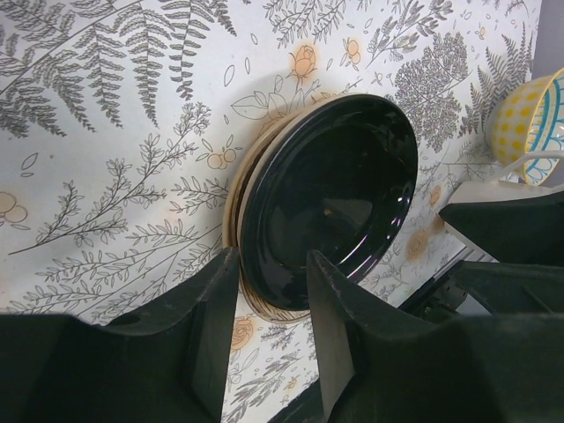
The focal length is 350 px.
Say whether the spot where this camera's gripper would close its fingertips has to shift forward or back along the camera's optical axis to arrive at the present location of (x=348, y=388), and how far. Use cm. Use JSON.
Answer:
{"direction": "back", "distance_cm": 8.2}

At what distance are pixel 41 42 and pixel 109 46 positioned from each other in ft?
0.09

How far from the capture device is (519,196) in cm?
32.3

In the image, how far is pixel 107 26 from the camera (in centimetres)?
15.6

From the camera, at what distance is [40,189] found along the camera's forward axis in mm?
160

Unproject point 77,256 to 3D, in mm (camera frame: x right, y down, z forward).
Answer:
(-102, 21, 178)

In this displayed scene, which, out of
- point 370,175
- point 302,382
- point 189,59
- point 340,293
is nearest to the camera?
point 340,293

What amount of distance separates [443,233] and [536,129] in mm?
165

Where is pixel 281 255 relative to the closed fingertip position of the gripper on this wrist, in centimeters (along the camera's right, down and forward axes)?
(0.6, 0.9, 7.9)

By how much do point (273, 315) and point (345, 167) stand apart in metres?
0.11

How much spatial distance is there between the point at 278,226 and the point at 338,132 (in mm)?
69

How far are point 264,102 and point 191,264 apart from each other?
0.365ft

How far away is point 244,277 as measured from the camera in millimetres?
203

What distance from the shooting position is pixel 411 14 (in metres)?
0.27

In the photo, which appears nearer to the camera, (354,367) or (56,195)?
(354,367)

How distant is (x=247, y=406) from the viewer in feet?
0.95

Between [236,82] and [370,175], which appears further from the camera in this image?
[370,175]

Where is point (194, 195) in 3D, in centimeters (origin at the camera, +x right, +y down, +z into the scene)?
(-4.8, -1.2, 20.5)

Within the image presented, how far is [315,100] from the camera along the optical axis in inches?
9.28

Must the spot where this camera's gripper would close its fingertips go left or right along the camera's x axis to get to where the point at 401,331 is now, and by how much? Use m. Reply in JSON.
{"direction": "right", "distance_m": 0.025}

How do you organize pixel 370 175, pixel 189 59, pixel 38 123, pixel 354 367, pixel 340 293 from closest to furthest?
1. pixel 354 367
2. pixel 340 293
3. pixel 38 123
4. pixel 189 59
5. pixel 370 175

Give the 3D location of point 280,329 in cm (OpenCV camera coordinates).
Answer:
(0.5, 9.4, 28.5)

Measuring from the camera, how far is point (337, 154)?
22.6cm

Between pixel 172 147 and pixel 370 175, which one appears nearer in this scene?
pixel 172 147

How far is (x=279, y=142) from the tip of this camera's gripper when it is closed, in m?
0.06

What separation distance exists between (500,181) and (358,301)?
339 mm

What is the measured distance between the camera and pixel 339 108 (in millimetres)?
187
